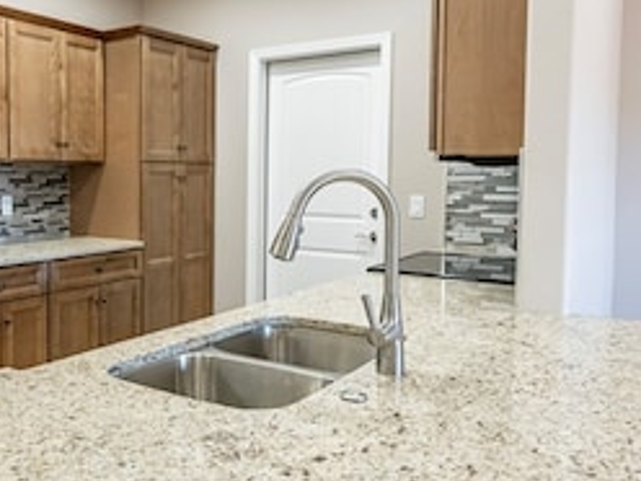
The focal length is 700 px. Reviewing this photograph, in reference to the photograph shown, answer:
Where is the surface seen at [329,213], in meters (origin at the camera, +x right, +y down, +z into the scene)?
(0.01, -0.17, 4.31)

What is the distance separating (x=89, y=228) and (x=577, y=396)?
10.8 ft

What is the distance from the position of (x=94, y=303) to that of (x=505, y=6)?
96.0 inches

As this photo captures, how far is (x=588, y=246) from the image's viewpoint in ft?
8.55

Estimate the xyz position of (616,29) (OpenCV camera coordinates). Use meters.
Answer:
(1.19, -0.90, 3.32)

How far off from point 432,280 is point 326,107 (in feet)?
6.09

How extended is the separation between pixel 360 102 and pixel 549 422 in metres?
3.13

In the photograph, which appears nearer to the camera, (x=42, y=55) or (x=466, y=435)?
(x=466, y=435)

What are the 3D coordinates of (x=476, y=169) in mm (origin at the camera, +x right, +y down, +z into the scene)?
(714, -360, 3728)

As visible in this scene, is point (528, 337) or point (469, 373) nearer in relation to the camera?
point (469, 373)

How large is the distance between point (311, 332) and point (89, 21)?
3.23 meters

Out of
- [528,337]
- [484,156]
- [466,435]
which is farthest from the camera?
[484,156]

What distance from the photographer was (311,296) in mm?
2302

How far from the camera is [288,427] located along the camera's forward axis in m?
1.13

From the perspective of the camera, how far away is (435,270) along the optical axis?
3.02 meters

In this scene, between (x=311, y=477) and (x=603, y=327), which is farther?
(x=603, y=327)

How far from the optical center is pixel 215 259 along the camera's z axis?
15.0ft

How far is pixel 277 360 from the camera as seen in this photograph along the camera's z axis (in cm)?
193

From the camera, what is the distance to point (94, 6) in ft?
14.1

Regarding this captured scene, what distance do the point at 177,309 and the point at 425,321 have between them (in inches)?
102

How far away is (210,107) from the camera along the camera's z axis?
4.47m

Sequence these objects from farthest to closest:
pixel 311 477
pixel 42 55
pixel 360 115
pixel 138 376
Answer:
pixel 360 115
pixel 42 55
pixel 138 376
pixel 311 477

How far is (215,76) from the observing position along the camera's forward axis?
4.50 m
